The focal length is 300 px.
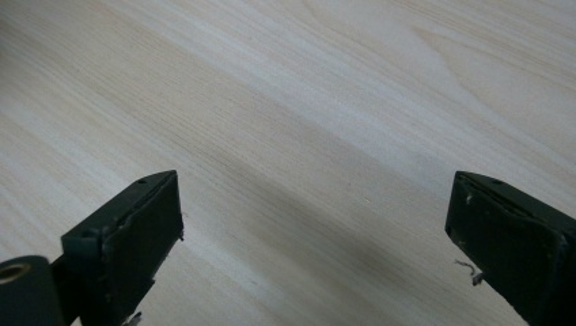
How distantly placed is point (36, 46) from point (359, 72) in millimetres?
181

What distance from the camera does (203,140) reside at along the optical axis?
0.15 metres

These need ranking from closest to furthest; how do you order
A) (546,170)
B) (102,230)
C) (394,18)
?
(102,230) → (546,170) → (394,18)

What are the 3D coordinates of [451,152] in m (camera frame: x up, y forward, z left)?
(0.005, 0.134, -0.075)

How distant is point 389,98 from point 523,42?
71 millimetres

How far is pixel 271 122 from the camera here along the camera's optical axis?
14.5cm

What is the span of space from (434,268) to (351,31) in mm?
120

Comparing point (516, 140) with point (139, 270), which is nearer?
point (139, 270)

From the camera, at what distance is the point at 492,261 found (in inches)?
2.87

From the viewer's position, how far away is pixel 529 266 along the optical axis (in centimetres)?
6.2

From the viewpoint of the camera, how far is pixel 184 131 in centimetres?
14.8

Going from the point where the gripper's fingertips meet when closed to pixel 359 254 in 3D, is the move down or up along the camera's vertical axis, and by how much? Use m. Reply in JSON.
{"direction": "down", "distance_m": 0.033}

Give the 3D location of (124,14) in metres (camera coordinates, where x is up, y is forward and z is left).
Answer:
(0.085, 0.167, 0.093)

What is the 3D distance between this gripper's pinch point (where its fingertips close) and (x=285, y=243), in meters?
0.04

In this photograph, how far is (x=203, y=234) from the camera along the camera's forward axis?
136 millimetres

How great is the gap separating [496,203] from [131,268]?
86 mm

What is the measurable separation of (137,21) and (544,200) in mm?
221

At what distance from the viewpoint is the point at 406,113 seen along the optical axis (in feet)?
0.46

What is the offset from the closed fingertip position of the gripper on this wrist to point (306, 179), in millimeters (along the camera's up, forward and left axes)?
(-1, 25, 0)

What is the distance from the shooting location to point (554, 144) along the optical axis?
0.431 feet

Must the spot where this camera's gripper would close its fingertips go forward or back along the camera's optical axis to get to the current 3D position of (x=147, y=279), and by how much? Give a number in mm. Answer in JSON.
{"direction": "back", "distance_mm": 40}

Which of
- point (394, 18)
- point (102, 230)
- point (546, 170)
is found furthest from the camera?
point (394, 18)

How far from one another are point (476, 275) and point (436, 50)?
0.10m

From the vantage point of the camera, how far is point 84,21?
16.8 centimetres

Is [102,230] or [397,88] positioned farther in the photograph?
[397,88]

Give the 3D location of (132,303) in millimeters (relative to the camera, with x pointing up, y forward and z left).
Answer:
(-32, 66, 35)

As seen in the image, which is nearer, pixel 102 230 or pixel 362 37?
pixel 102 230
